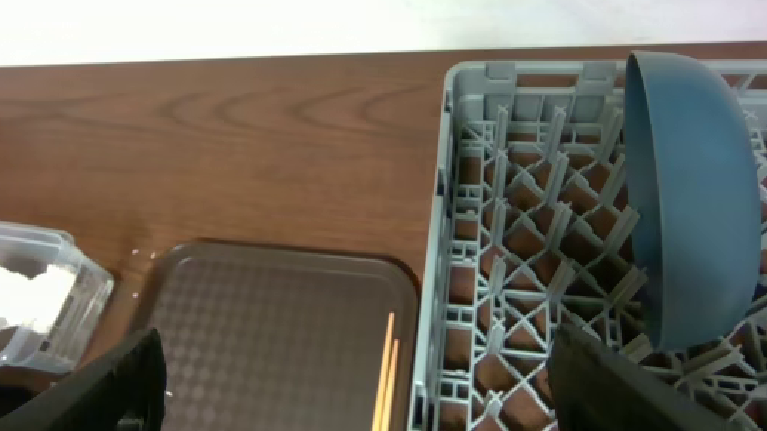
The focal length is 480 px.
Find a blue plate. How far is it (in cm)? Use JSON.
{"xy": [689, 156], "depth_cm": 24.1}
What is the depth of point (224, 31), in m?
0.68
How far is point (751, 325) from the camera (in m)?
0.40
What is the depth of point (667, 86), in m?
0.26
